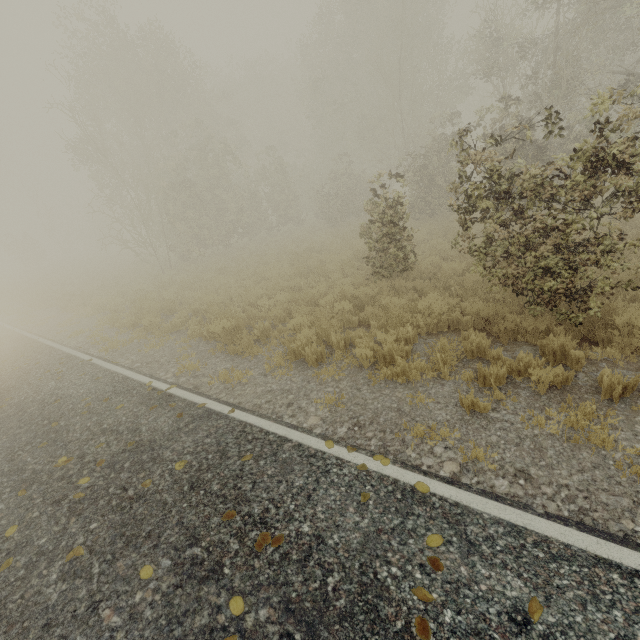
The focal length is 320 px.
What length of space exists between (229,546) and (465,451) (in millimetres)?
2804

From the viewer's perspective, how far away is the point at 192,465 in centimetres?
421

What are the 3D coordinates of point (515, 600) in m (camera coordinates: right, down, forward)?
(1.44, 2.07, 2.36)

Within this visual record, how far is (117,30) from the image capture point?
1836cm

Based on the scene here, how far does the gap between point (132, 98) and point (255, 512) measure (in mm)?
22820

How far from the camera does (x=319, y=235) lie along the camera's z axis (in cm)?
2050

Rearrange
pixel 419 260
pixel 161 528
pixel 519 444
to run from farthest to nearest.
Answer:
1. pixel 419 260
2. pixel 519 444
3. pixel 161 528

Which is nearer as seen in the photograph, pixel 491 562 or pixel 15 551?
pixel 491 562

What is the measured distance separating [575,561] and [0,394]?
10.6 meters

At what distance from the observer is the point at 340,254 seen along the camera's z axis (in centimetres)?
1384

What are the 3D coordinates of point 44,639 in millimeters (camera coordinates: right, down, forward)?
(-2280, 2644, 2648)

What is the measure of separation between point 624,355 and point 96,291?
70.4 feet

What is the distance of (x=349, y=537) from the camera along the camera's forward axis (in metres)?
2.99

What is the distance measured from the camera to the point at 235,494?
12.0 feet

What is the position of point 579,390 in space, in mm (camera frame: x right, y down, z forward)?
(3573, 971, 4406)

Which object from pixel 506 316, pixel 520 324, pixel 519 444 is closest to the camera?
pixel 519 444

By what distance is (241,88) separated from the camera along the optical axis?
1255 inches

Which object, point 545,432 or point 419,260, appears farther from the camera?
point 419,260

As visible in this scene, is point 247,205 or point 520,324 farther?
point 247,205

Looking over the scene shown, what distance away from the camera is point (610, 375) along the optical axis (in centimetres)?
408

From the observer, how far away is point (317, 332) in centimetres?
726

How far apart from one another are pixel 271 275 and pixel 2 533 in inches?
406
